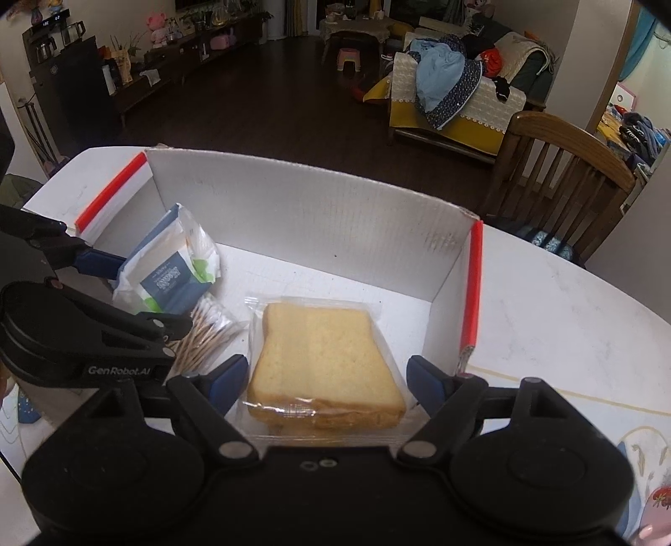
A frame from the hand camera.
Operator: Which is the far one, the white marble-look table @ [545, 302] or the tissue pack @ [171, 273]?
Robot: The white marble-look table is the farther one.
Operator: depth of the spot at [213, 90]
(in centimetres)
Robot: Depth: 216.3 centimetres.
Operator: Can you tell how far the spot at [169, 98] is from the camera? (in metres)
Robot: It's about 2.110 metres away.
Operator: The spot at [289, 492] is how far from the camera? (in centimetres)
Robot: It's 4.5 centimetres away.
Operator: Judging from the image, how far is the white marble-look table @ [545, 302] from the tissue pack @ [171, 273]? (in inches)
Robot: They're about 14.1 inches apart.
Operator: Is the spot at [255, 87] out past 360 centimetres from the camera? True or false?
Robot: False.
